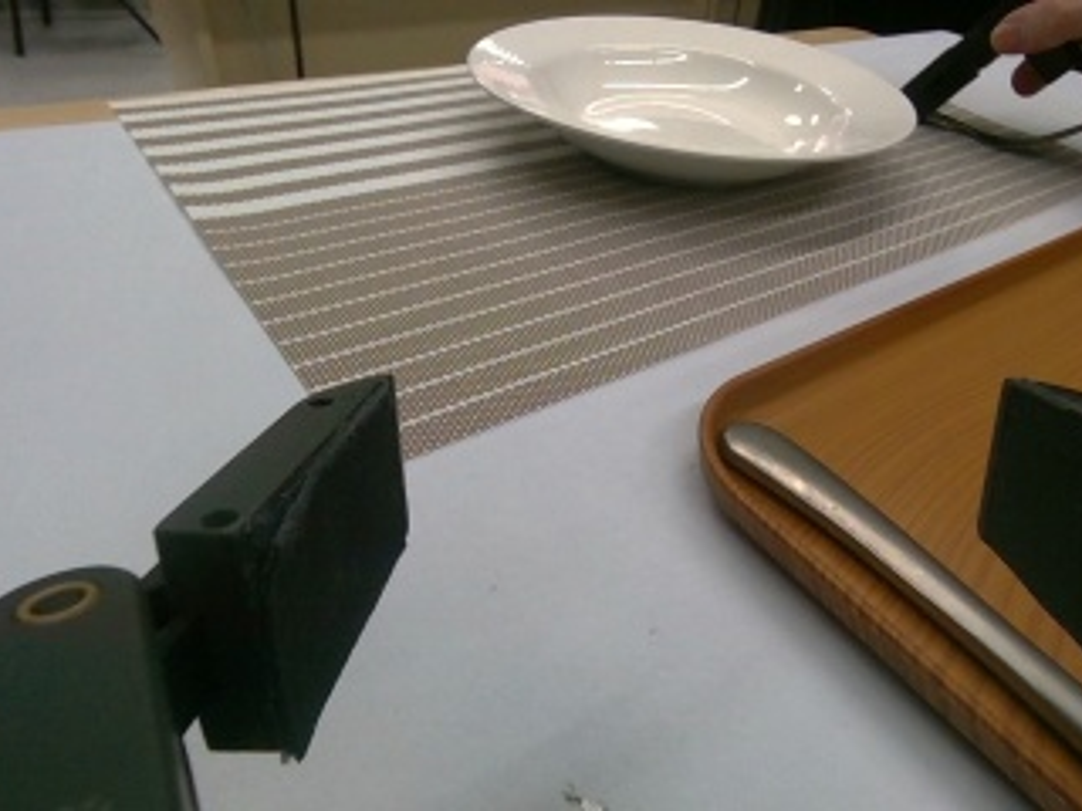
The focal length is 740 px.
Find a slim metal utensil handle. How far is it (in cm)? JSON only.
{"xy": [765, 454], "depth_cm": 18.7}
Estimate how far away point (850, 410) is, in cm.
21.5
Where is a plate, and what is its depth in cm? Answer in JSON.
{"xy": [701, 103], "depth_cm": 40.7}
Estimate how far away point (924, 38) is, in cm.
63.0
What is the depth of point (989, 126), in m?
0.456
